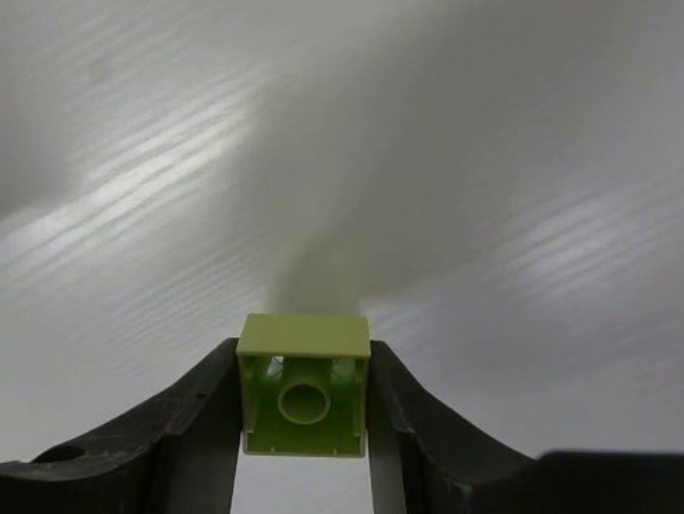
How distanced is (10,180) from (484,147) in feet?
0.434

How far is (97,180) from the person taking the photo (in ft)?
0.511

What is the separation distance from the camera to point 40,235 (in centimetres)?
16.1

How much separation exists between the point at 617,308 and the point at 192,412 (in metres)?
0.132

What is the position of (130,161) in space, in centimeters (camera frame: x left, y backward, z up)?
(5.9, -15.4, 2.6)

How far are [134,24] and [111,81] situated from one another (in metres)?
0.016

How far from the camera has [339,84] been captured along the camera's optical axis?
0.147 metres

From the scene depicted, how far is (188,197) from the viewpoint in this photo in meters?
0.157

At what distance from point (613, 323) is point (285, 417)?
104mm

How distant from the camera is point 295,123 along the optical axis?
15.0cm

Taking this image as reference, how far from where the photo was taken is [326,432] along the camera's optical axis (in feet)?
0.443

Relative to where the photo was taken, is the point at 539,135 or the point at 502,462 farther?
the point at 539,135

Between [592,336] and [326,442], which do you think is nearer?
[326,442]

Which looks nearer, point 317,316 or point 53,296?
point 317,316

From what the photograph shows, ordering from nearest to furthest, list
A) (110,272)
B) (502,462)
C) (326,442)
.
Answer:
(502,462) < (326,442) < (110,272)

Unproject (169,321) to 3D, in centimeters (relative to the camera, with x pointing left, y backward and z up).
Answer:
(5.3, -17.1, -2.0)

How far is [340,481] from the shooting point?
0.628 feet

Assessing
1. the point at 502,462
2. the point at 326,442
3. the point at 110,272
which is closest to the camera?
the point at 502,462

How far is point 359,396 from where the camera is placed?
133mm

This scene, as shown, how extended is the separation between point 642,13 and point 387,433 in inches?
4.78

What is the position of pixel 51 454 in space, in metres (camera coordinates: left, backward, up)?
(0.040, -0.073, -0.027)

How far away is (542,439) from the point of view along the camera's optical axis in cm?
18.5

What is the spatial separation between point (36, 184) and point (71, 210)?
12 millimetres
